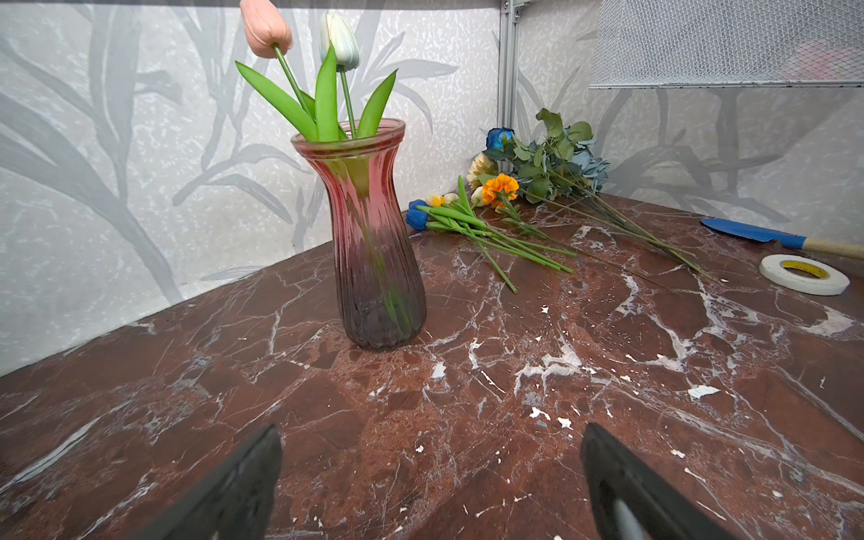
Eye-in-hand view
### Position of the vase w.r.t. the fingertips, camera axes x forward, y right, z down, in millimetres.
218, -52, -37

